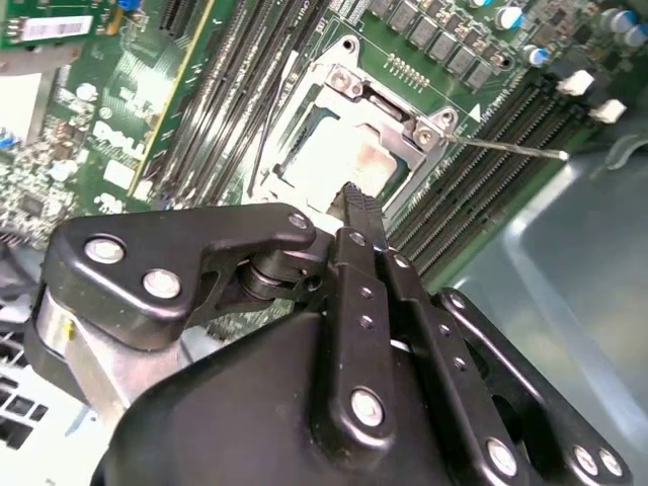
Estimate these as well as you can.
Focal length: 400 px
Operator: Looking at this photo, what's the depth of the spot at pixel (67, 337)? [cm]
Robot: ~7.2 cm
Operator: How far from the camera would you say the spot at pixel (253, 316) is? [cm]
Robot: ~25.6 cm
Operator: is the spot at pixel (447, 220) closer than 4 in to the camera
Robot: no
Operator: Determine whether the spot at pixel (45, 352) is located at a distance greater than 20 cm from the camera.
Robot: no
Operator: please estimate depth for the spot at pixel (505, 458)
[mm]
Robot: ~65 mm
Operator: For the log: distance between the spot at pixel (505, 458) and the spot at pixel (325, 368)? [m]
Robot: ~0.033 m
